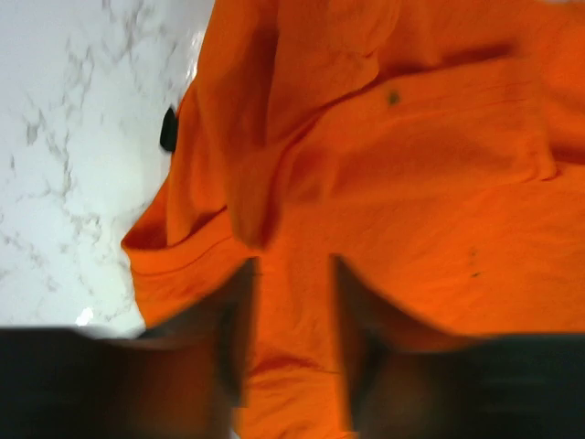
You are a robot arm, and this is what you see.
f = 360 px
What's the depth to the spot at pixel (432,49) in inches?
6.3 inches

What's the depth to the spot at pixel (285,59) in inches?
6.3 inches

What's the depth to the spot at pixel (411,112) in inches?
6.8 inches

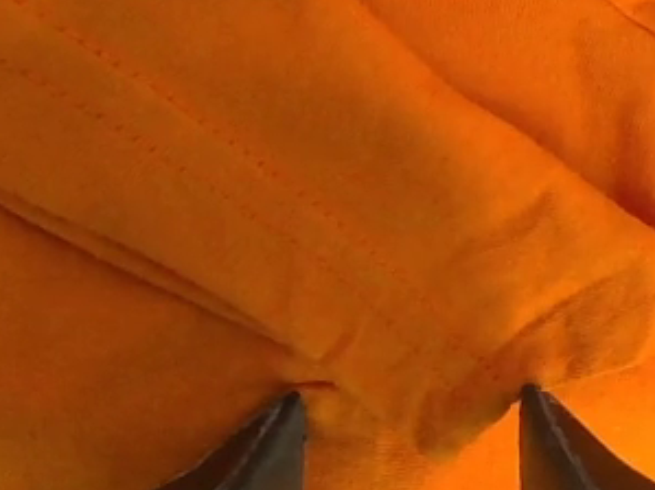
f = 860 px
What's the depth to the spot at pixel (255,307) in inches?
5.4 inches

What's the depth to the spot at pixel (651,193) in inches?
5.7 inches

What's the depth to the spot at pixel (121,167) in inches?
4.9 inches

